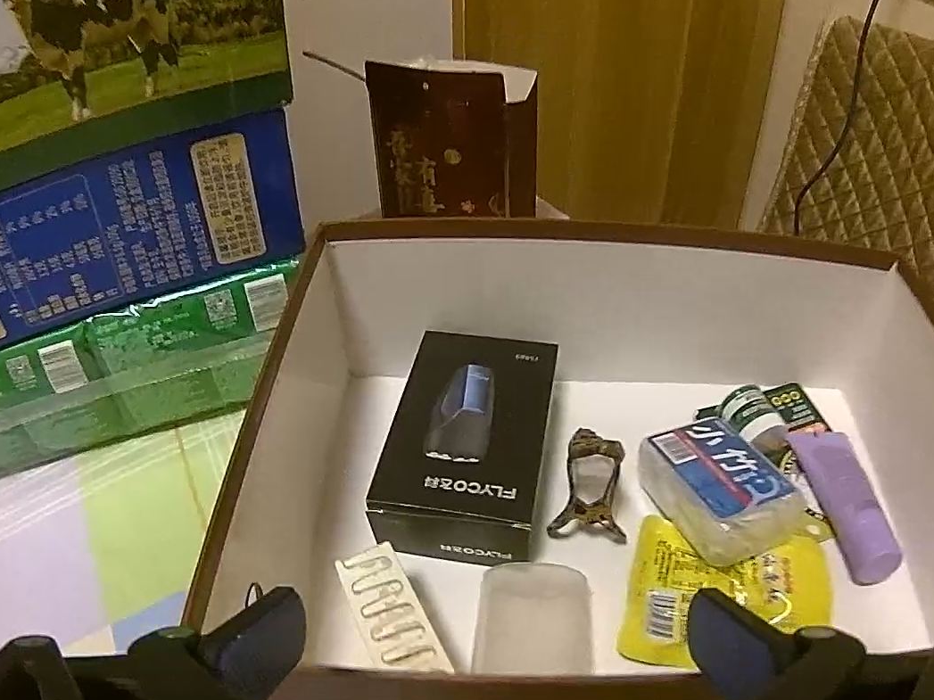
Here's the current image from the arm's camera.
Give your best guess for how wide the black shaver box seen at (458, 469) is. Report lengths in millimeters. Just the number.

77

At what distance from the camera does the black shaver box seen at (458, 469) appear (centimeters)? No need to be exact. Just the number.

31

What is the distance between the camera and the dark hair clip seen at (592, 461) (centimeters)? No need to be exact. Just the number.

34

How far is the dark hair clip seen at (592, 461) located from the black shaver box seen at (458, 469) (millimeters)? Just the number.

70

